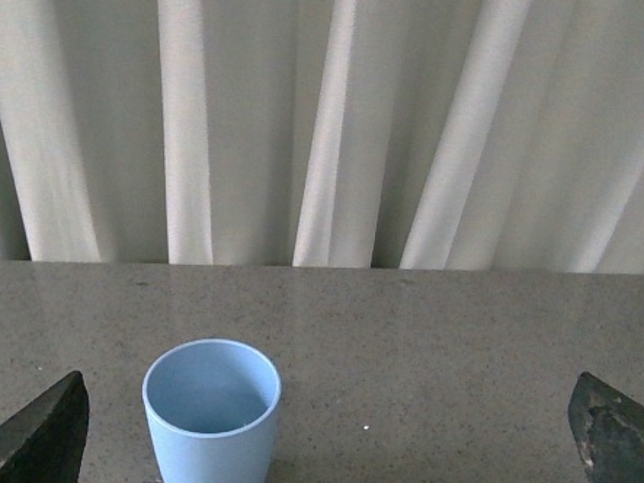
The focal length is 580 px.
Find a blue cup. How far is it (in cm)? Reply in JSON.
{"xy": [210, 393], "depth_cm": 37.9}
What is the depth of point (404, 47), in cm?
51.9
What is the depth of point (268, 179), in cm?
59.8
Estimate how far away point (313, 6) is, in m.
0.50
